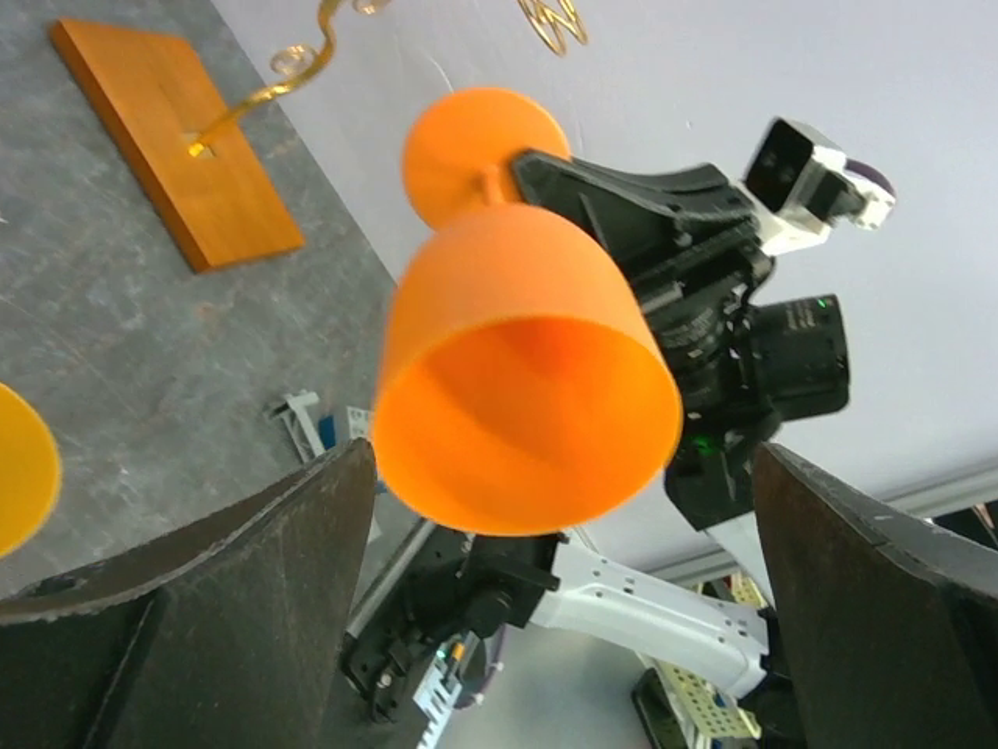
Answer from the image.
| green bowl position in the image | no green bowl in this image |
| bowl in view | yes |
